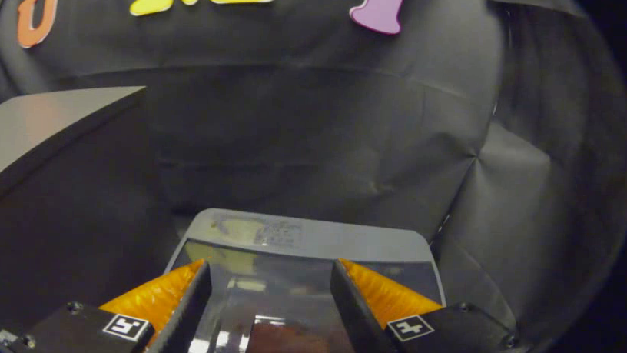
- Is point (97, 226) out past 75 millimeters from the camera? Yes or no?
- yes
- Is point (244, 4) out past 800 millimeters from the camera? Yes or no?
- no
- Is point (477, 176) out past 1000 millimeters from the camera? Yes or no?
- no
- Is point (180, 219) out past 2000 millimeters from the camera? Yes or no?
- no
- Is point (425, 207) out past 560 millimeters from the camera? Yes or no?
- yes
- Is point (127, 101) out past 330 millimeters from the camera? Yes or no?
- no
